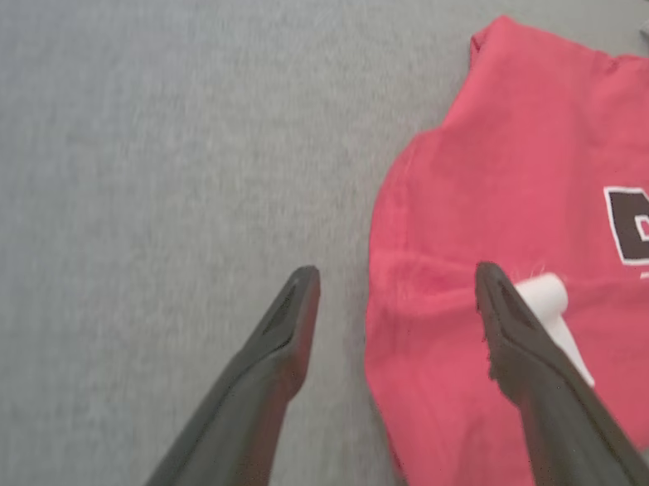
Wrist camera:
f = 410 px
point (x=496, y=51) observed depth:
197 millimeters
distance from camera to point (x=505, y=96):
192 millimeters
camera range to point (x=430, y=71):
217 millimeters
